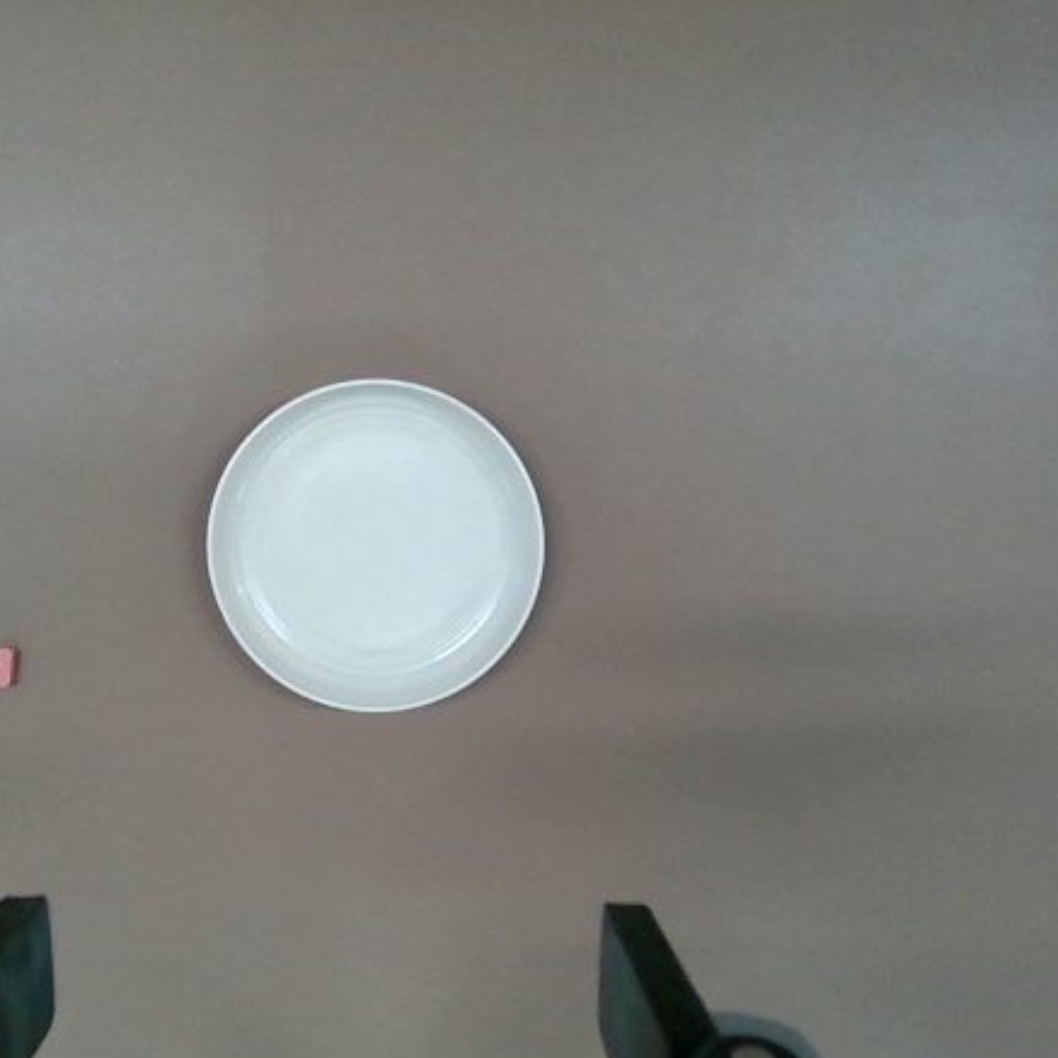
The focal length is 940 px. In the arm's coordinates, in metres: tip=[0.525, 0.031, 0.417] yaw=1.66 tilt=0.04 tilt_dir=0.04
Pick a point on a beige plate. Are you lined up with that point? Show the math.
Beige plate: pixel (378, 545)
Where the gripper would land: (372, 573)
Error right in the picture ~ 0.005 m
Error up in the picture ~ 0.017 m
Picture right, in the arm's axes = (cos(yaw), sin(yaw)) = (cos(1.66), sin(1.66)) = (-0.089, 0.996)
Picture up, in the arm's axes = (-sin(yaw), cos(yaw)) = (-0.996, -0.089)
Move = error right * picture right + error up * picture up = 0.005 * (-0.089, 0.996) + 0.017 * (-0.996, -0.089) = (-0.017, 0.003) m
Target = tip + move = (0.525, 0.031) + (-0.017, 0.003) = (0.508, 0.034) m
Length of the move = sqrt((-0.017)**2 + 0.003**2) = 0.017 m
Lined up (within 0.02 m)? 0.017 < 0.02, so yes
